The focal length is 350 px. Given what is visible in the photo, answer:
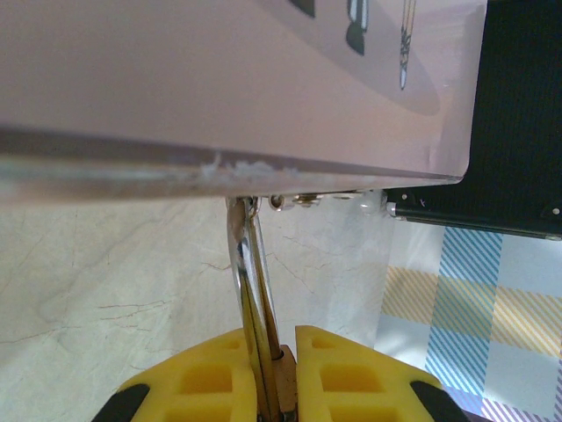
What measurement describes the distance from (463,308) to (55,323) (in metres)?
0.613

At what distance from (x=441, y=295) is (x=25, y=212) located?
62.3cm

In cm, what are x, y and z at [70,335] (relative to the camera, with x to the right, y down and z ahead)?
(-6.8, 4.1, 11.2)

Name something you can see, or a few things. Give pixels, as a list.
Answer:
- thin silver shackle [248, 281]

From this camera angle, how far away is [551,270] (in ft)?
1.726

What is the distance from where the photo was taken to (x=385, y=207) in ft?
1.622

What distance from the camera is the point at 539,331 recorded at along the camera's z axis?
1.701 ft

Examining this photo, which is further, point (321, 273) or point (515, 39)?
point (515, 39)

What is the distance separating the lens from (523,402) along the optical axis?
51.2 centimetres

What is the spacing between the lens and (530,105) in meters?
0.400

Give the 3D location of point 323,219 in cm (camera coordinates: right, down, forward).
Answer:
(4.1, 0.6, 29.5)

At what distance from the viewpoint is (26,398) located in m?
0.103

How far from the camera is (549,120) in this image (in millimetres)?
388

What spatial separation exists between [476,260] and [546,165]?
0.781ft

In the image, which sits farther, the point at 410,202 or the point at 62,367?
the point at 410,202

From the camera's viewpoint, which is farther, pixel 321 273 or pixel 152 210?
pixel 321 273

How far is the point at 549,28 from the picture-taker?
0.406 meters

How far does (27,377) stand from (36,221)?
0.047 metres
